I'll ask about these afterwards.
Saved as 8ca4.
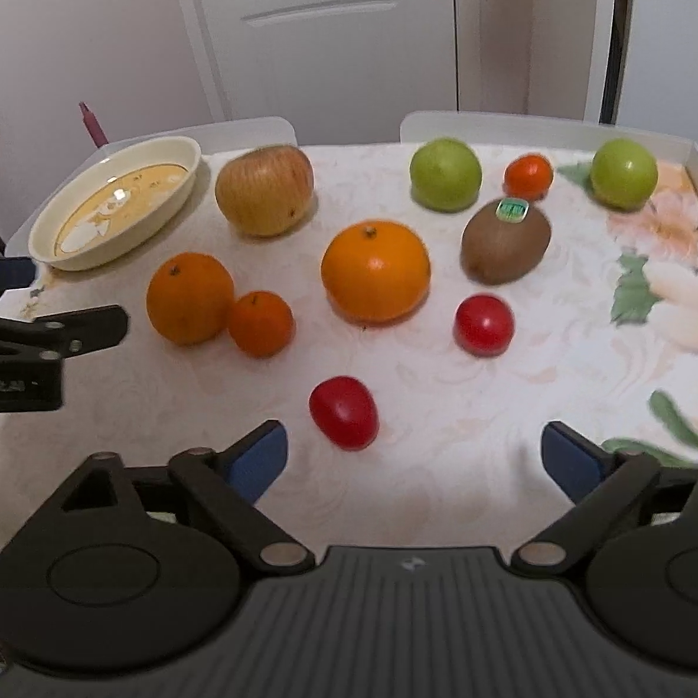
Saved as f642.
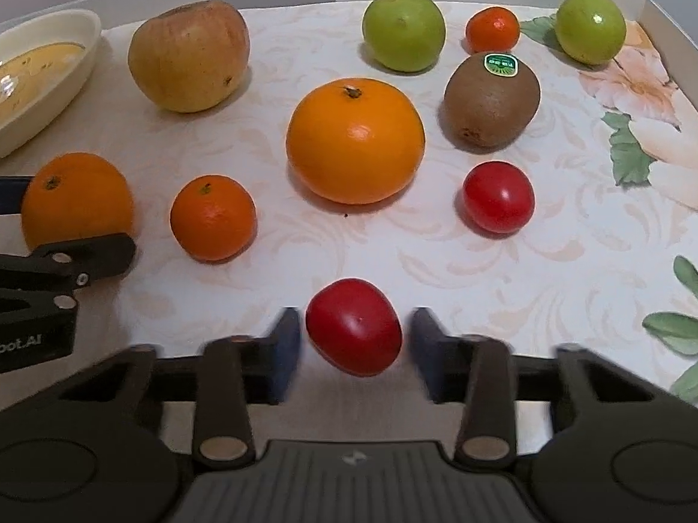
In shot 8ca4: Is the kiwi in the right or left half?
right
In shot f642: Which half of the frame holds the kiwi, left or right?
right
